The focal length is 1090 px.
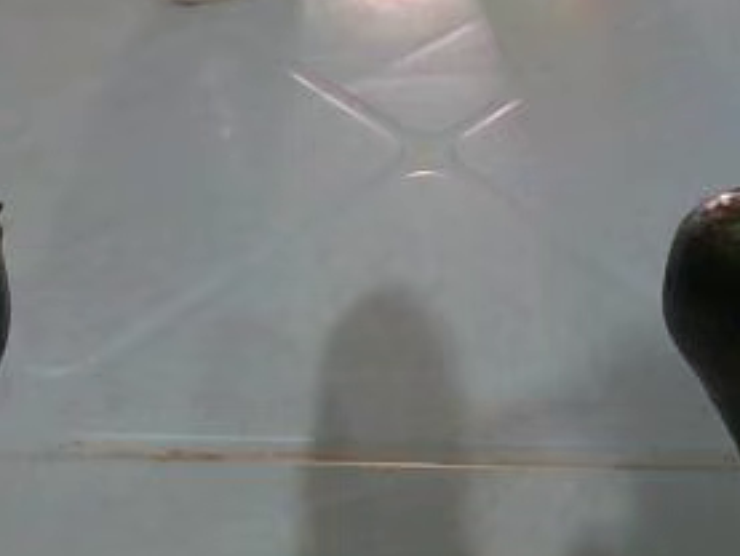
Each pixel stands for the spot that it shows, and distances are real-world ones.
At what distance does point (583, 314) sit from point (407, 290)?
0.04 metres

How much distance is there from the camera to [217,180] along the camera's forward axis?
0.27 m

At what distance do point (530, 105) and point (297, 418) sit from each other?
115mm

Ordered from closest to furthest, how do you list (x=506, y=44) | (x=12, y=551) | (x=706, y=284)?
(x=706, y=284)
(x=12, y=551)
(x=506, y=44)

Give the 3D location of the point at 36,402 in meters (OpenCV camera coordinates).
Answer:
(-0.067, 0.025, 0.213)

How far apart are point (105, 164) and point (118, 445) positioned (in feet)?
0.35

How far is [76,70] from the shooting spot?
33.8 cm

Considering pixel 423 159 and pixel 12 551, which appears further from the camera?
pixel 423 159

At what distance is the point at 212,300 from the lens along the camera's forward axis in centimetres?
23.0

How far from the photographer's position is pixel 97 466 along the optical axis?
0.648ft

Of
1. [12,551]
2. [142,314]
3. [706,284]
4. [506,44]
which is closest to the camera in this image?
[706,284]

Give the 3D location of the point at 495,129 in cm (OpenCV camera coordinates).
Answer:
(3.0, -3.7, 26.7)

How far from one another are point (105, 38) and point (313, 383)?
0.645ft

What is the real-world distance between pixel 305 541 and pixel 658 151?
12.6cm

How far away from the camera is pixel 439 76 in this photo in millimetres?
295

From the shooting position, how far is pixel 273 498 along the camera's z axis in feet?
0.61

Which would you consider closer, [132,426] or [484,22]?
[132,426]

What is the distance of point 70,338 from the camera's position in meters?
0.23

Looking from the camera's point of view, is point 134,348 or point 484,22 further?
point 484,22

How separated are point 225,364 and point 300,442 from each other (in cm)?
2.8

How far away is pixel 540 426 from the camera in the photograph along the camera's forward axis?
0.19 metres

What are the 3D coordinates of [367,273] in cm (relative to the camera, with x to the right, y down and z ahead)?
(-0.1, -0.1, 22.9)

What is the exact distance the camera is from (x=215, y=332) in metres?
0.22
